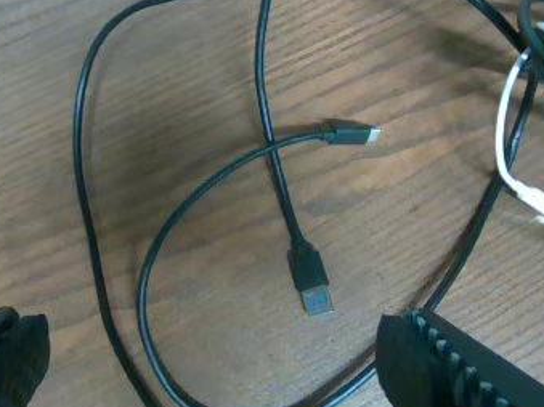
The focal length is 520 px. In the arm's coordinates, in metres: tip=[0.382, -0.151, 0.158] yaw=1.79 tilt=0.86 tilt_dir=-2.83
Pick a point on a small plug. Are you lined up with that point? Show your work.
Small plug: at (304, 257)
Spot straight below the gripper: (247, 359)
Error right in the image ≈ 0.029 m
Error up in the image ≈ 0.048 m
Image right, in the arm's axes = (cos(yaw), sin(yaw)) = (cos(1.79), sin(1.79)) = (-0.217, 0.976)
Image up, in the arm's axes = (-sin(yaw), cos(yaw)) = (-0.976, -0.217)
Move = error right × image right + error up × image up = 0.029 × (-0.217, 0.976) + 0.048 × (-0.976, -0.217) = (-0.053, 0.018) m
Goal = tip + move = (0.382, -0.151) + (-0.053, 0.018) = (0.329, -0.133) m
Distance to move = √((-0.053)² + 0.018²) = 0.056 m
Lined up (within 0.02 m)? 0.056 ≥ 0.02, so no
